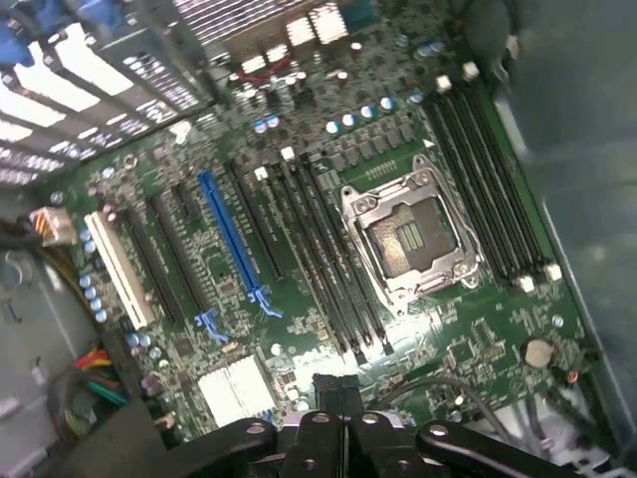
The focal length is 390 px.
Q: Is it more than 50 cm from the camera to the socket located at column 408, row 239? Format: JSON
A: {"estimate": false}
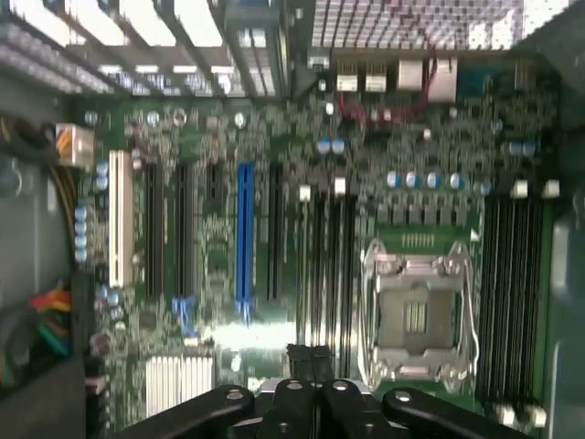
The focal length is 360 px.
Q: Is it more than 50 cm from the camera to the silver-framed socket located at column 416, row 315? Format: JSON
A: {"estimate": false}
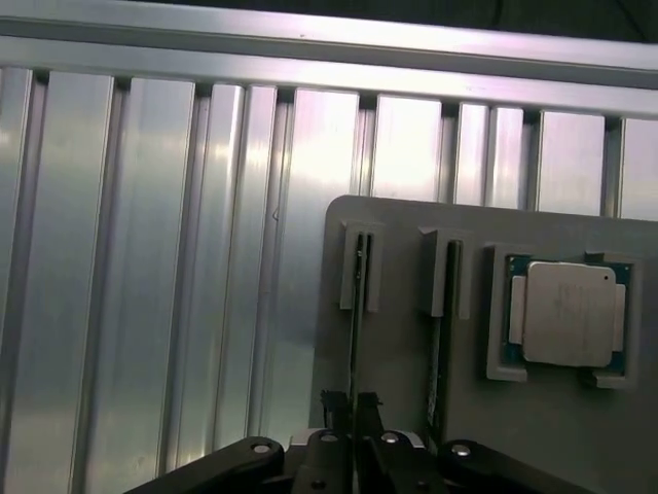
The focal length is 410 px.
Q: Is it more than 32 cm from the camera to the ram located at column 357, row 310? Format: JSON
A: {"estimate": false}
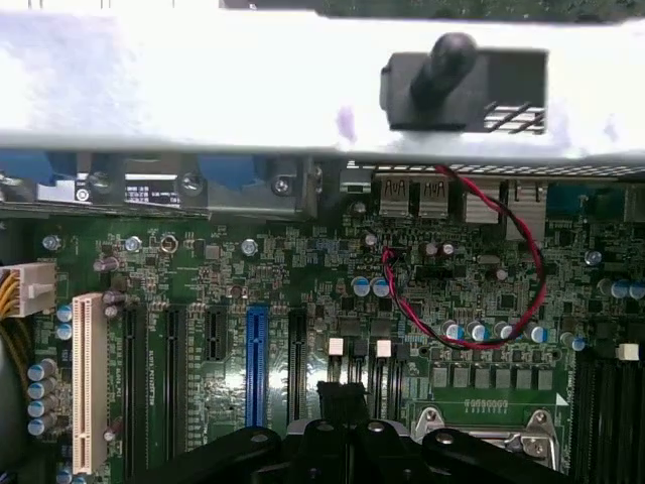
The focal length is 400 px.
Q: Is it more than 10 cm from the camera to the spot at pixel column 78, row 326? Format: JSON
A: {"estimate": true}
